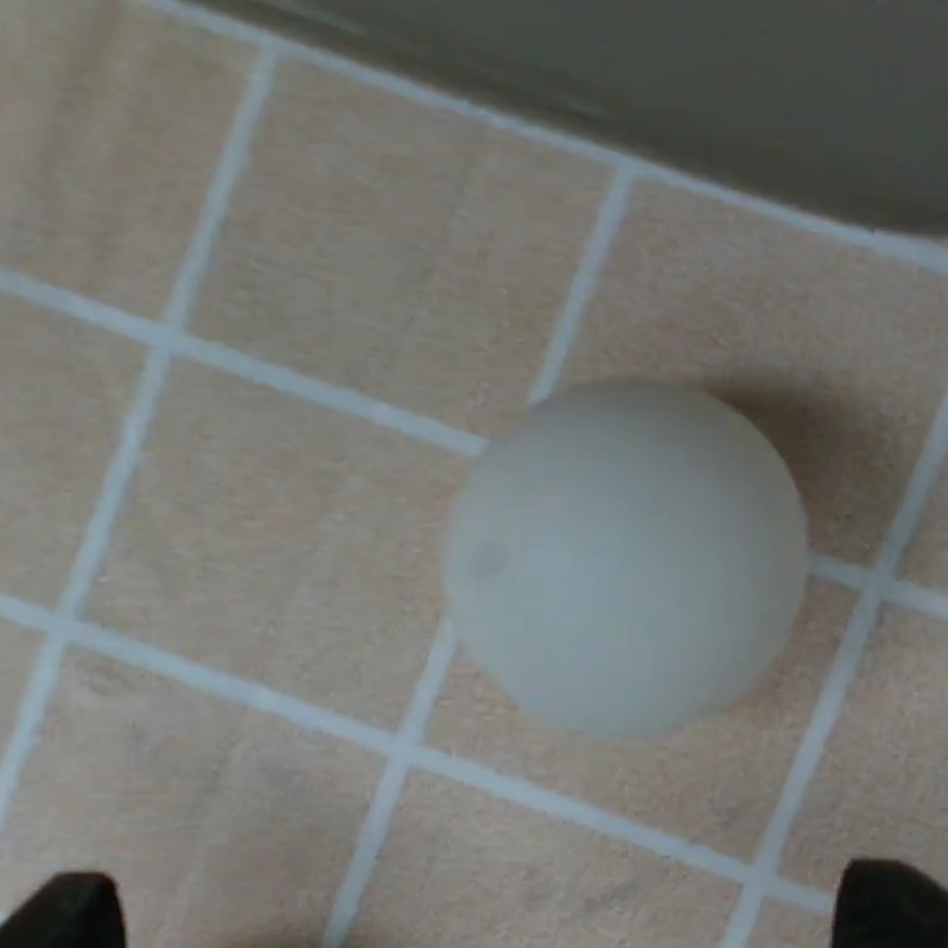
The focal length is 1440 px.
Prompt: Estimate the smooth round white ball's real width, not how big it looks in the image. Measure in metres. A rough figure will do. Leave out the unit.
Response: 0.04

